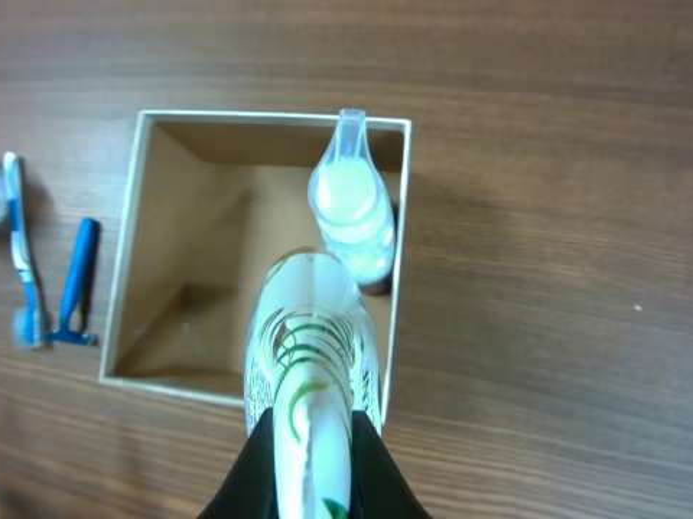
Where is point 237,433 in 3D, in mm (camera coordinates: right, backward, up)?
(-90, -380, -143)

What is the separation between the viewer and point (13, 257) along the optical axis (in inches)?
16.62

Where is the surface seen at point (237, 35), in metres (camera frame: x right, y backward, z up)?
(-0.101, -0.425, 0.207)

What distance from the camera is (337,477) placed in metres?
0.071

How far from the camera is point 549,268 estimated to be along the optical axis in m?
0.370

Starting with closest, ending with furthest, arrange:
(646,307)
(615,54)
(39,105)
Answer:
(646,307) < (615,54) < (39,105)

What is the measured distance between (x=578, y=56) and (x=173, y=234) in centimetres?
36.0

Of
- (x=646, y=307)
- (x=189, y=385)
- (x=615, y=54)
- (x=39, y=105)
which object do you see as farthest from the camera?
(x=39, y=105)

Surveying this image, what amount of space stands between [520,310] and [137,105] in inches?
15.03

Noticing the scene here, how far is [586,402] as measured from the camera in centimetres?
35.6

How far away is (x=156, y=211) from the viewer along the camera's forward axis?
1.120 ft

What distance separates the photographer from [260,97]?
415 millimetres

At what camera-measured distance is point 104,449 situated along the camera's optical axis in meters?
0.390

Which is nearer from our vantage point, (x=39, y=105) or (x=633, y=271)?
(x=633, y=271)

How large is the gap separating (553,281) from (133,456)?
372 millimetres

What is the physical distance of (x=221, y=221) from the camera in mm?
404

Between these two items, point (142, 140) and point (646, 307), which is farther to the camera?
point (646, 307)

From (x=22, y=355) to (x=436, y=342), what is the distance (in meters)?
0.367

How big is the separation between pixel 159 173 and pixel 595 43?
363 mm

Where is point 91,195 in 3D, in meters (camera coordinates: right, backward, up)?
(-0.236, -0.421, 0.059)

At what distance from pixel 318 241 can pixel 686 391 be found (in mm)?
297

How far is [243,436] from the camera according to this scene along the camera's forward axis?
14.95 inches

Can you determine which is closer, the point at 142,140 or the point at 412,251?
the point at 142,140
